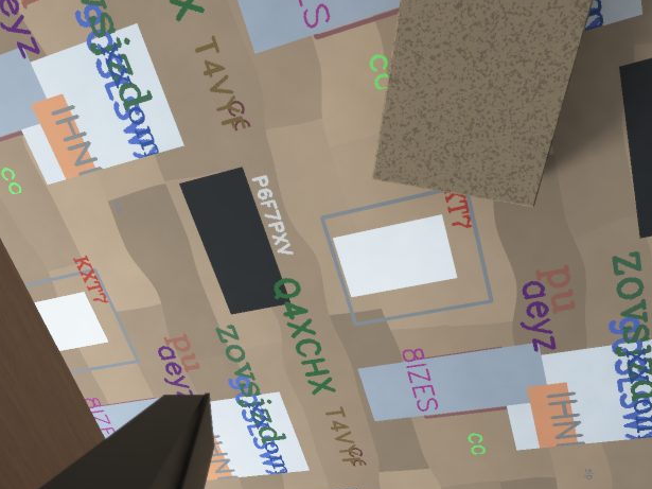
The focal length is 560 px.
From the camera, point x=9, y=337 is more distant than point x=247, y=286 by 1.110 metres.
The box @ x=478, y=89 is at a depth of 0.235 metres.
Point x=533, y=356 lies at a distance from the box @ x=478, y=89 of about 0.158 metres.
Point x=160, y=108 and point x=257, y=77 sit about 0.057 metres from each other.
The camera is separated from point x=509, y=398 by 0.327 metres.
